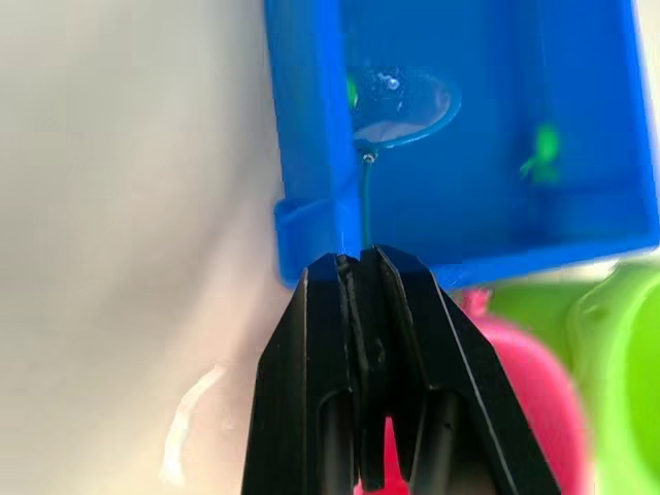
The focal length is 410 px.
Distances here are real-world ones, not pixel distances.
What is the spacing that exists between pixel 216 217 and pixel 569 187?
209 millimetres

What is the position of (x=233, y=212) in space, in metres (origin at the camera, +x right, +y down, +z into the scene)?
(-0.048, -0.016, 0.201)

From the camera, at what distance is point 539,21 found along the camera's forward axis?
10.05 inches

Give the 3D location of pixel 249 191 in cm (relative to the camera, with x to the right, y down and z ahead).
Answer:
(-4.1, -2.7, 20.4)

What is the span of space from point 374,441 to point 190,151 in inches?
6.68

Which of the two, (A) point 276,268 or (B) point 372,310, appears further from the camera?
(A) point 276,268

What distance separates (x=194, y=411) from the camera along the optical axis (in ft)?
0.613

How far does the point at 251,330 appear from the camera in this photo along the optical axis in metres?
0.199

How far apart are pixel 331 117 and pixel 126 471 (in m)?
0.173

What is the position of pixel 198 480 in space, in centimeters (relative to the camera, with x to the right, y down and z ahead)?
(-6.1, 10.9, 18.4)

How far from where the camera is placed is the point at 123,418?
0.579ft

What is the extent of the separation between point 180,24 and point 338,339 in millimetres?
200

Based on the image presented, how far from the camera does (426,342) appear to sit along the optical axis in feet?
0.198

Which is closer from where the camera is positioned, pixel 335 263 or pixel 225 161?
pixel 335 263

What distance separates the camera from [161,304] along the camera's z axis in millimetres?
186

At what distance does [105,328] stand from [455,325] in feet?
0.544

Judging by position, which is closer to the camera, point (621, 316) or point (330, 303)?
point (330, 303)

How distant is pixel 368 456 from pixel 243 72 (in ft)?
0.640

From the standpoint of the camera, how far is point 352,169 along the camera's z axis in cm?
14.0

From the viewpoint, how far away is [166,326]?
186mm

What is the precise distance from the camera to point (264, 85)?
21.1 cm
